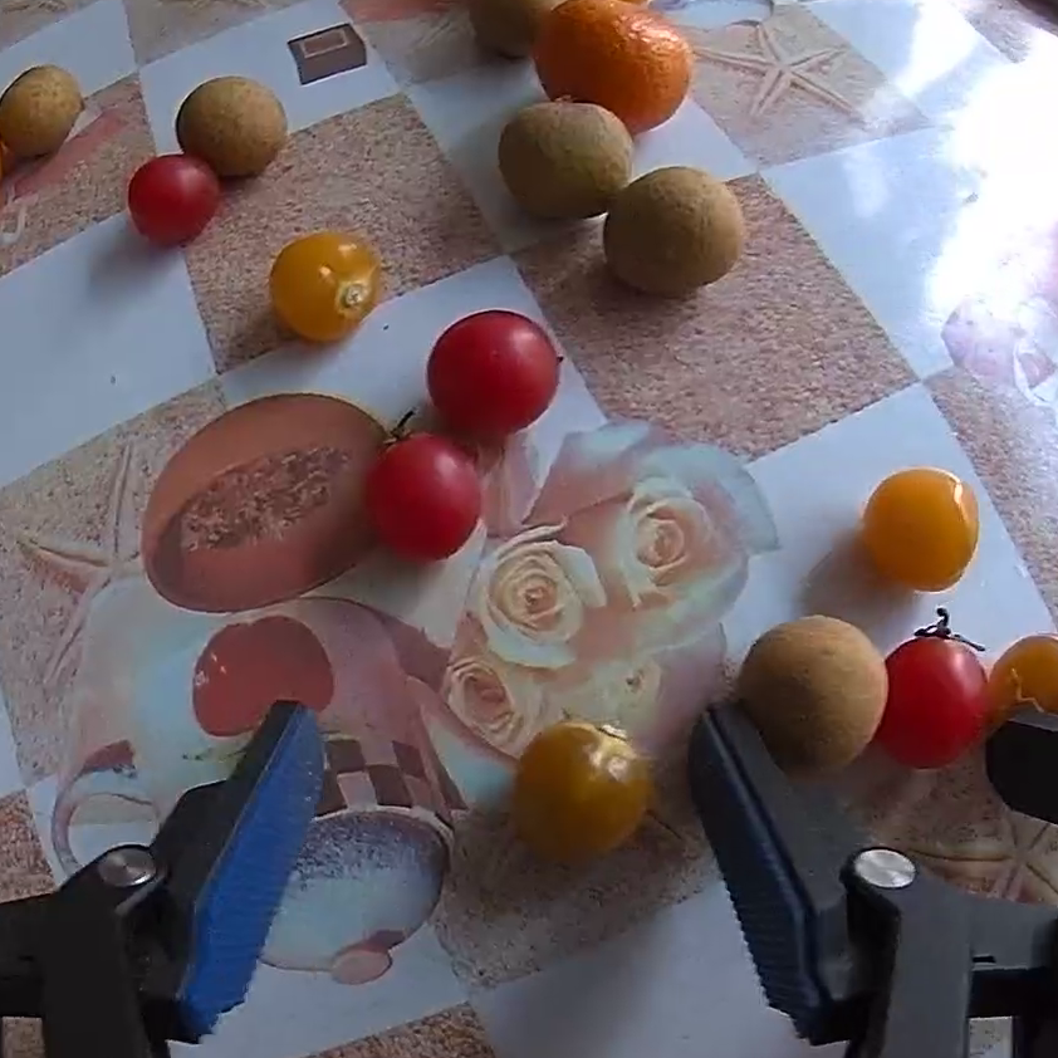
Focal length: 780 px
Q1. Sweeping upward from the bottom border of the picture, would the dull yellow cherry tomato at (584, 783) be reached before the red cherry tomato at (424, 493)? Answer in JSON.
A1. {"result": "yes"}

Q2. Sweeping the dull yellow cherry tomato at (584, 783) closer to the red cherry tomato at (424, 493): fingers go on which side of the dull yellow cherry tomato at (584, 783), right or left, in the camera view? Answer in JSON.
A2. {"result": "right"}

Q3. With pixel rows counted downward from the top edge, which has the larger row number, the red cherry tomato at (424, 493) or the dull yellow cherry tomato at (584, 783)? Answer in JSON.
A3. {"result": "the dull yellow cherry tomato"}

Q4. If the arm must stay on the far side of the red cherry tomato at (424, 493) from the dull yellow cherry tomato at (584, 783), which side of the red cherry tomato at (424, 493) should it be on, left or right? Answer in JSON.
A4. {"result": "left"}

